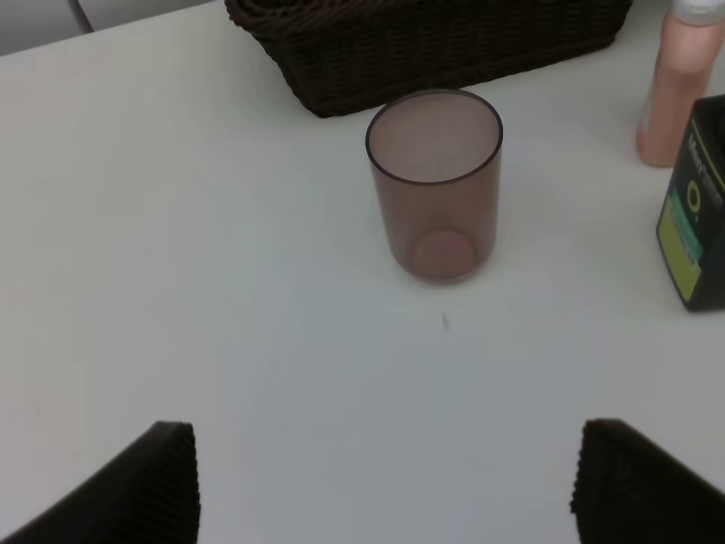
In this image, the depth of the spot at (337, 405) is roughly 361 mm.
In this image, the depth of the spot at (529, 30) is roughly 460 mm.
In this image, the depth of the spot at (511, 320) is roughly 380 mm.
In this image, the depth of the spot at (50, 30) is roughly 623 mm.
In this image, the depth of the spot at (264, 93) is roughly 508 mm.
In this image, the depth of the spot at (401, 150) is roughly 368 mm.
